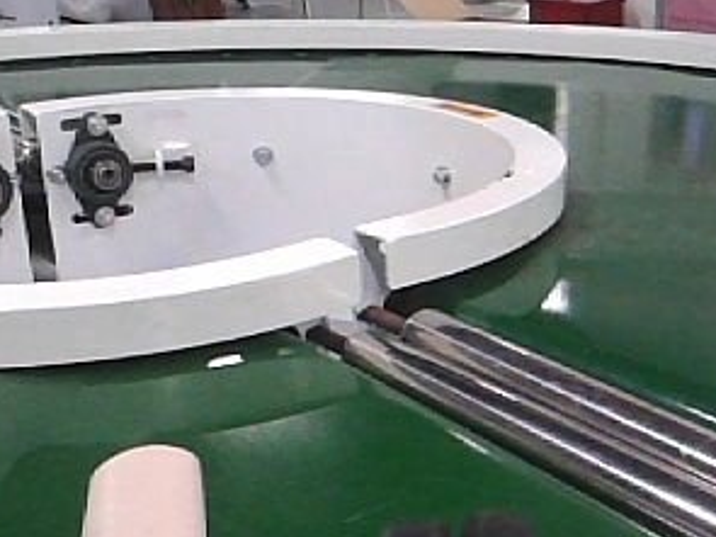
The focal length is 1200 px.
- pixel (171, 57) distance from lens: 170.1 centimeters.
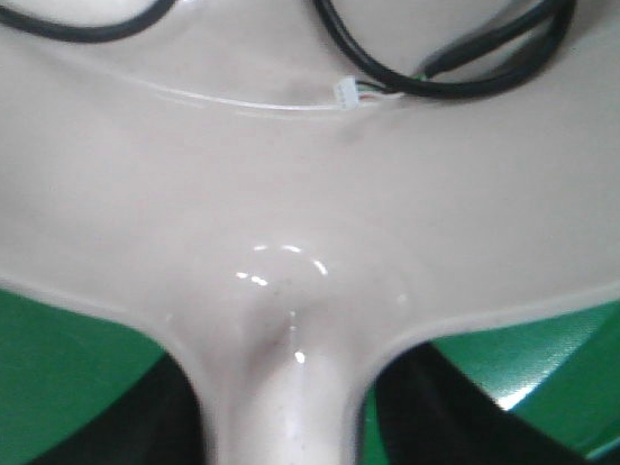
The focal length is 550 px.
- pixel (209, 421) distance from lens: 8.8 centimeters.
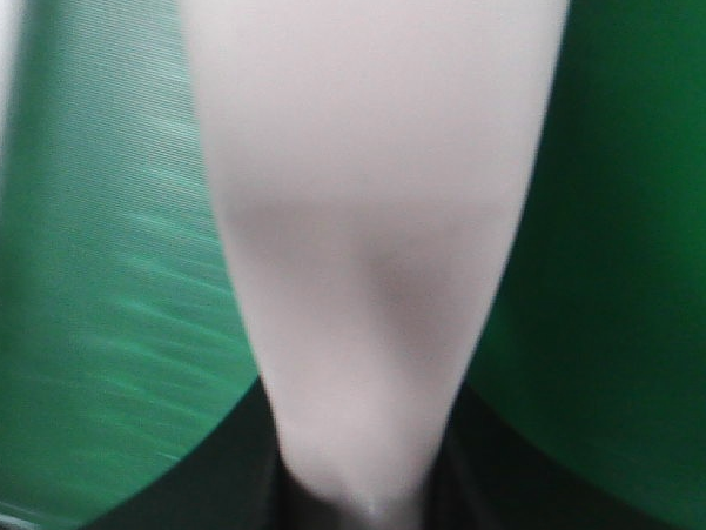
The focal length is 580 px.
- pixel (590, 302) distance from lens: 20.3 centimeters.
